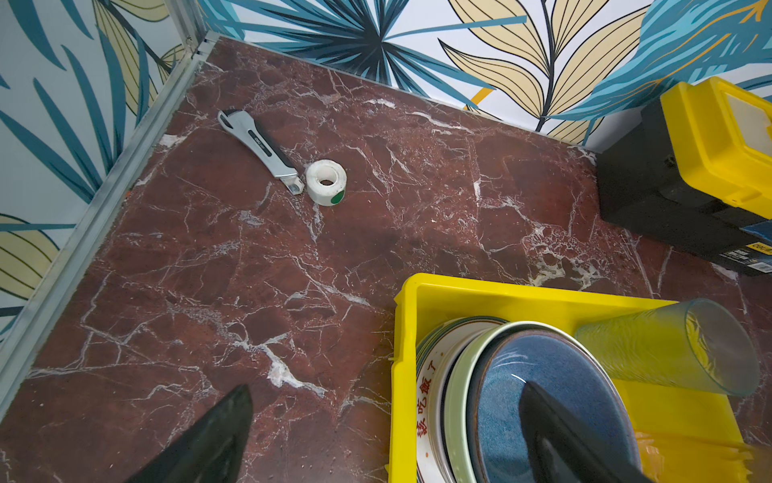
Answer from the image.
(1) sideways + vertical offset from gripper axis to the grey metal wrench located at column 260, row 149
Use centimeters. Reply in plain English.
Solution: Adjust 16.9 cm left and 2.5 cm up.
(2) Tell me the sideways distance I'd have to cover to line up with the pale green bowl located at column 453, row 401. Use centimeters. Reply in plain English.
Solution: It comes to 5.4 cm right.
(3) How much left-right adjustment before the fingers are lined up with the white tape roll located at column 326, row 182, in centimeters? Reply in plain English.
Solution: It comes to 8.1 cm left.
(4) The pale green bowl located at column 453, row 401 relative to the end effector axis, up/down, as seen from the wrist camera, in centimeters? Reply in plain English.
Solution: Looks like 11.0 cm down.
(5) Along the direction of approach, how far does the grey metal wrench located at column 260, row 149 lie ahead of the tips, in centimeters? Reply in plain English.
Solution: About 33.0 cm along the axis.
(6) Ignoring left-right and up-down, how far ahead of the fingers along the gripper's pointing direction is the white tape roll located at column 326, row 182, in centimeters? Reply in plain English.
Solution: Still 32.1 cm.
